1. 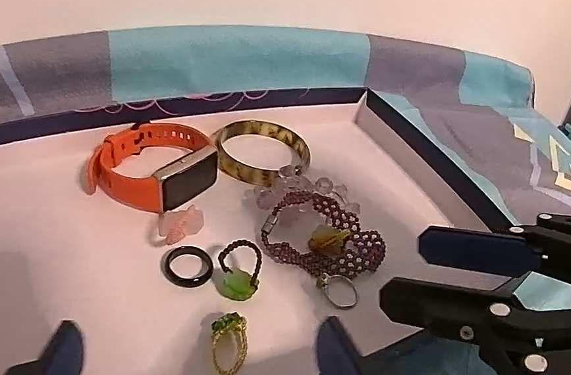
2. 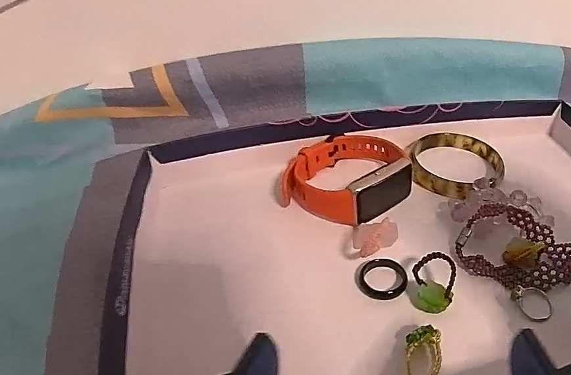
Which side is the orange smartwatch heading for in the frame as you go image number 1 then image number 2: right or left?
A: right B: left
A
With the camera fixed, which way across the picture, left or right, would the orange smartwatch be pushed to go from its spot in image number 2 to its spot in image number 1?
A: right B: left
B
